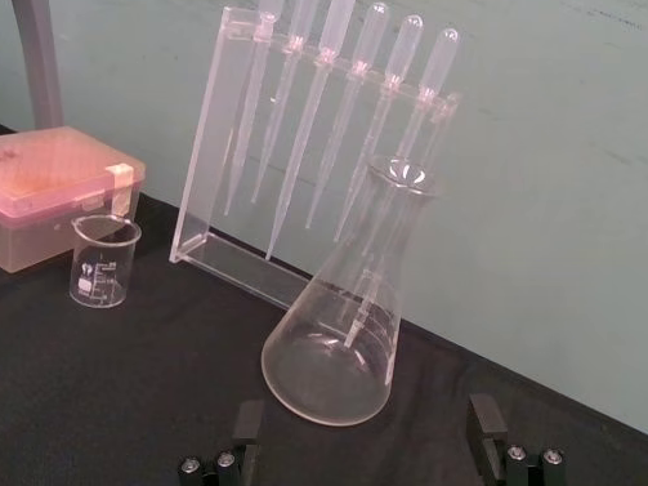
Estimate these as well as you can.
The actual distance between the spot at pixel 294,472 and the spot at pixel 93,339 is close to 14.0 cm.
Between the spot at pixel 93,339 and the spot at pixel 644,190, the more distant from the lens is the spot at pixel 644,190.
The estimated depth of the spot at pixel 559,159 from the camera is 57.7 cm.
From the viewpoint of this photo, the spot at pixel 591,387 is 65.5 cm away.
